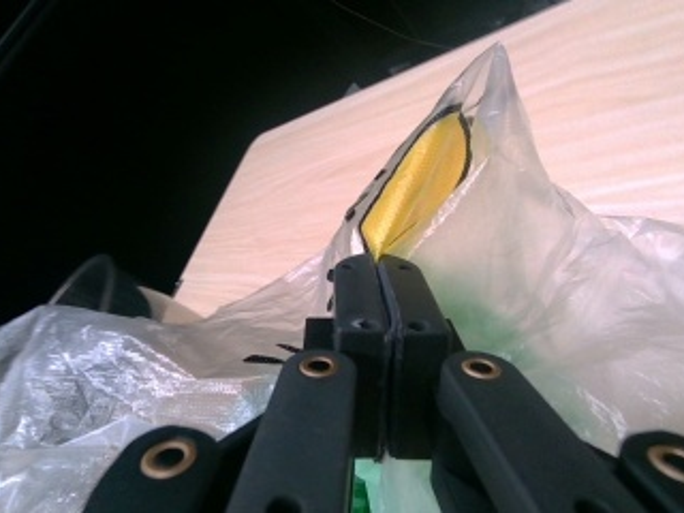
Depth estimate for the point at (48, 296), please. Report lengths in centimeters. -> About 96.9 centimeters.
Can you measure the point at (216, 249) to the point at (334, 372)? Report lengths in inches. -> About 20.3 inches.
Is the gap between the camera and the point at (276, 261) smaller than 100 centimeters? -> Yep.
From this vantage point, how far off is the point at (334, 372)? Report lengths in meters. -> About 0.072 meters.
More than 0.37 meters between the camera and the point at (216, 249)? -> Yep.
